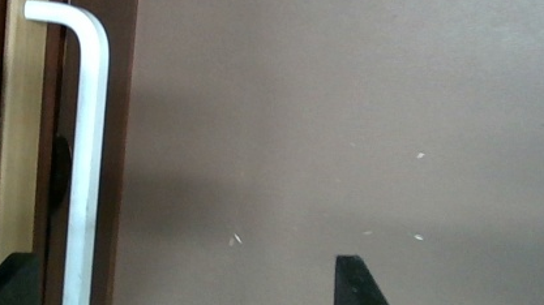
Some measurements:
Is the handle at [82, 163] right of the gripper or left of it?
Left
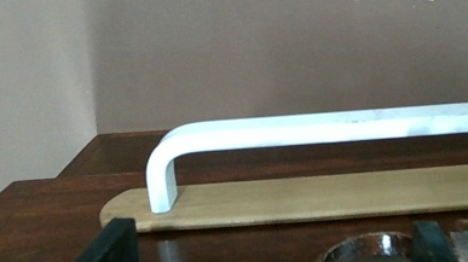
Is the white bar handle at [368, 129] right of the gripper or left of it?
Right
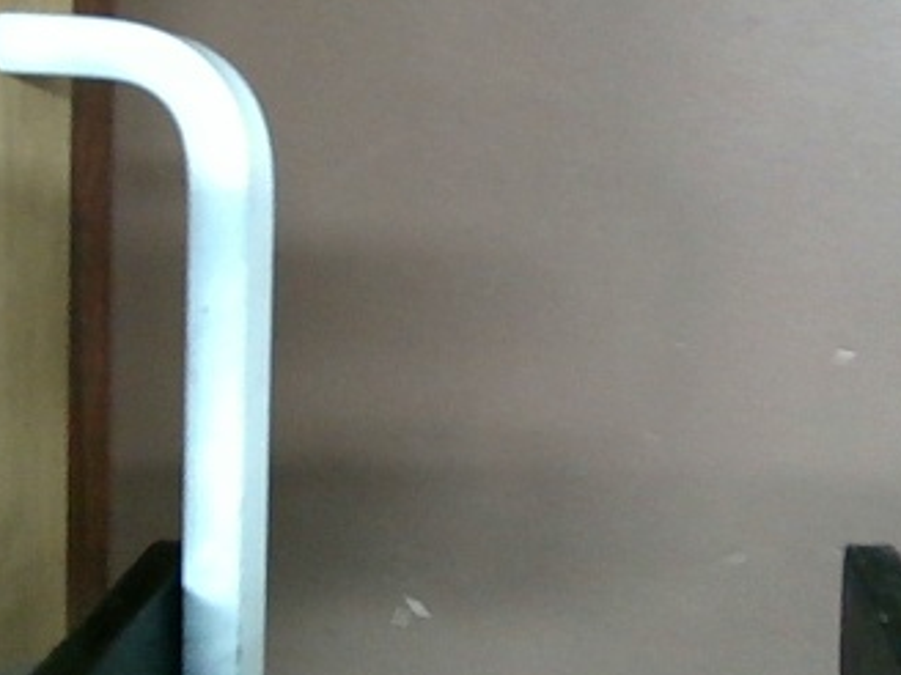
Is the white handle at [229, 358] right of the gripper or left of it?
Left
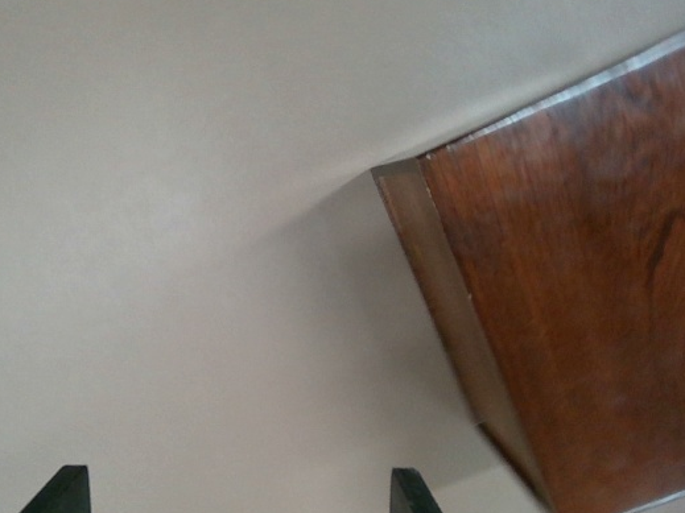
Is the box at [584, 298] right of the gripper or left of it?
Right
